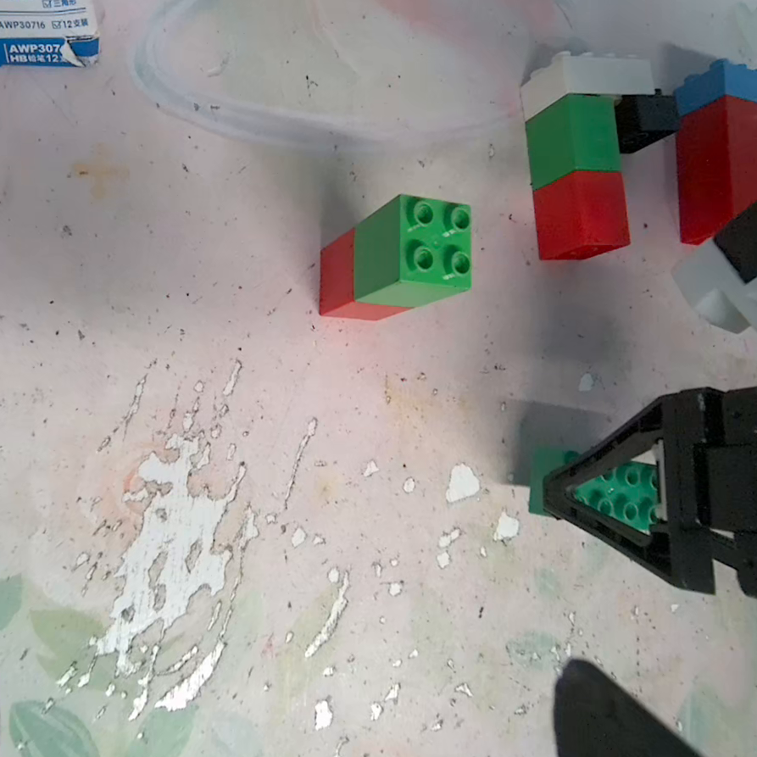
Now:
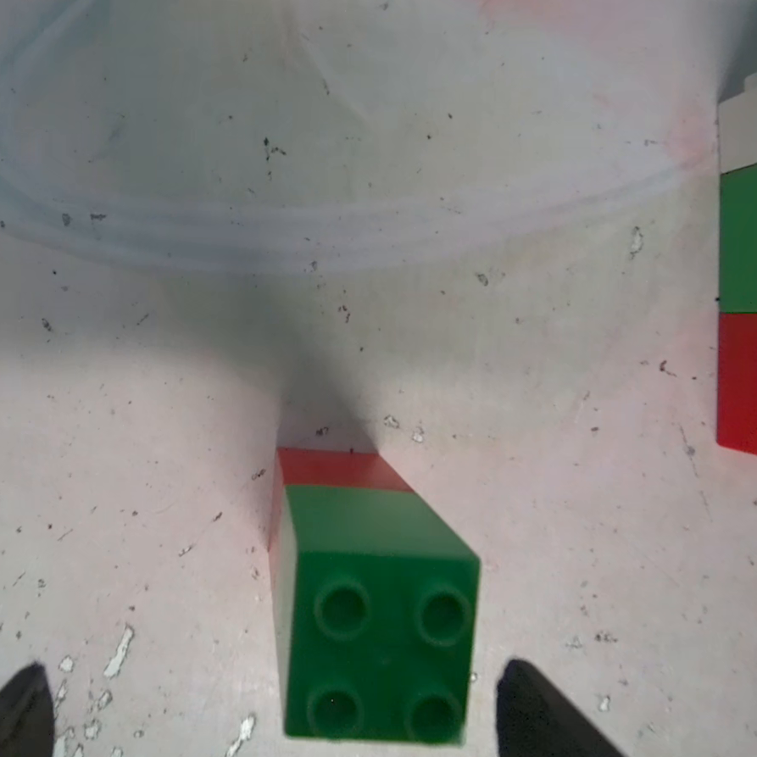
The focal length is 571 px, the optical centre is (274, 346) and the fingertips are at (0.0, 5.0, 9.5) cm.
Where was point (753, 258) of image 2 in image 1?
[543, 151]
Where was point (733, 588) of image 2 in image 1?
[555, 339]
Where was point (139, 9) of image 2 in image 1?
out of view
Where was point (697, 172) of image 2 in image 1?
[515, 119]
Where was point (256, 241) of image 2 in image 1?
[304, 131]
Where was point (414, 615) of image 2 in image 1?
[452, 220]
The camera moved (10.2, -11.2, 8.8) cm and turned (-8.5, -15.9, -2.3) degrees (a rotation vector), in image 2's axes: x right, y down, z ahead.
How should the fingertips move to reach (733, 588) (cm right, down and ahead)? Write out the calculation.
In image 1: (555, 339)
Lens distortion: small
Corrected for the turn = (555, 339) rotated by (8.5, 15.9, 2.3) degrees = (798, 260)
Shift in y = 260 - 588 = -328 px
Pixels from centre = 260 - 346 = -86 px
Depth = (focal length * move down - pixels from centre * move ahead) / shift = (571 * (-11.2) - (-86) * 8.8) / (-328) = (-6395.2 - (-756.8)) / (-328) = -5638.4 / (-328) = 17.2 cm
Right of the camera: about 13.9 cm
Down from the camera: about 6.8 cm
Offset = (right, down, depth) - fingertips = (13.9, 6.8, 17.2) - (0.0, 5.0, 9.5) = (13.9, 1.8, 7.7) cm
Between the fingers? no
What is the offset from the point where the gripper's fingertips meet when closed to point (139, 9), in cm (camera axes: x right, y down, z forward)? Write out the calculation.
In image 1: out of view, so can't triangulate
Depth: about 16.2 cm
Right of the camera: about -3.8 cm
Down from the camera: about -9.0 cm
Offset = (right, down, depth) - fingertips = (-3.8, -9.0, 16.2) - (0.0, 5.0, 9.5) = (-3.8, -14.0, 6.7) cm
Between the fingers? no
